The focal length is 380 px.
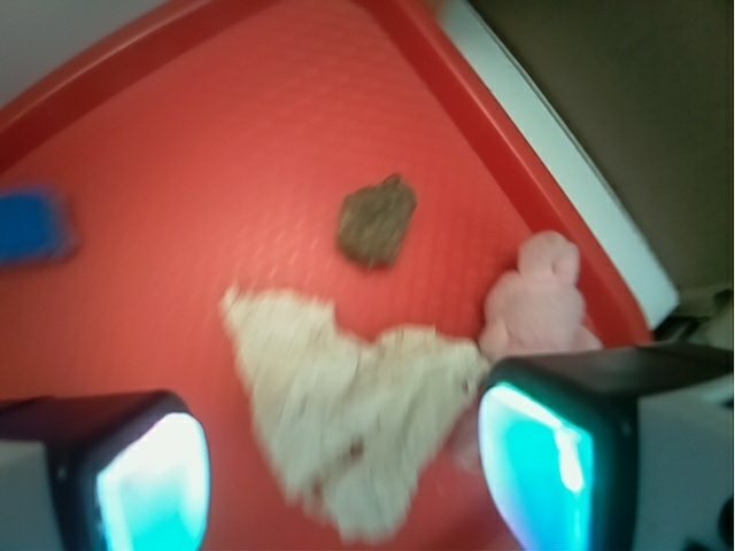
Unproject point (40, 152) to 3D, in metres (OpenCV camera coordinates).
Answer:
(-0.154, -0.064, 0.176)

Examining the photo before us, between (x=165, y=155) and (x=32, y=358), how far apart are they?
0.381 feet

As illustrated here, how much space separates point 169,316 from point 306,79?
0.136 metres

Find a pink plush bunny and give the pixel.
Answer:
[536,302]

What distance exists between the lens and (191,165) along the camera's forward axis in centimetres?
18.3

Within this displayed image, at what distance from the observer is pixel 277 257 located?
0.600 feet

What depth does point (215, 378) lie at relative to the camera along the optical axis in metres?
0.175

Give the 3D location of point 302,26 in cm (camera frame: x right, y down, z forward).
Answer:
(-2.5, -13.4, 19.4)

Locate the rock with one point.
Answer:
[377, 222]

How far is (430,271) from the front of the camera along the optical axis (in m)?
0.189

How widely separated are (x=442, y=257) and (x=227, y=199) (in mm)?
110

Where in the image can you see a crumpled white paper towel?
[350,409]

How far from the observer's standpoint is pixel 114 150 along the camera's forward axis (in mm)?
180

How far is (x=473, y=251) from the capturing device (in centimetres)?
19.2

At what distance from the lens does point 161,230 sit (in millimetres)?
179

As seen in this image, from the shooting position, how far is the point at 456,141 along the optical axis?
0.643 feet

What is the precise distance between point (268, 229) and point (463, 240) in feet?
0.321
